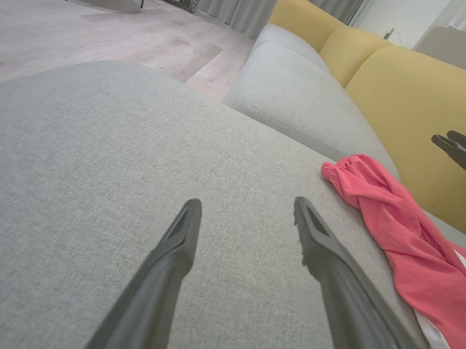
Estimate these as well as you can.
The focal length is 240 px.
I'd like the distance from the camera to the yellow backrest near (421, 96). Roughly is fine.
81 centimeters
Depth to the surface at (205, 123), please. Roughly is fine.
34 centimeters
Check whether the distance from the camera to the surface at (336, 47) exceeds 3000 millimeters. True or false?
false
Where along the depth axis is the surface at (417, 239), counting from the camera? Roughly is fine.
25 centimeters
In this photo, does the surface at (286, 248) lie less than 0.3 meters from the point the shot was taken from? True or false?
true
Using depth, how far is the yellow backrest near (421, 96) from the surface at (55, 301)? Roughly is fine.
109 centimeters
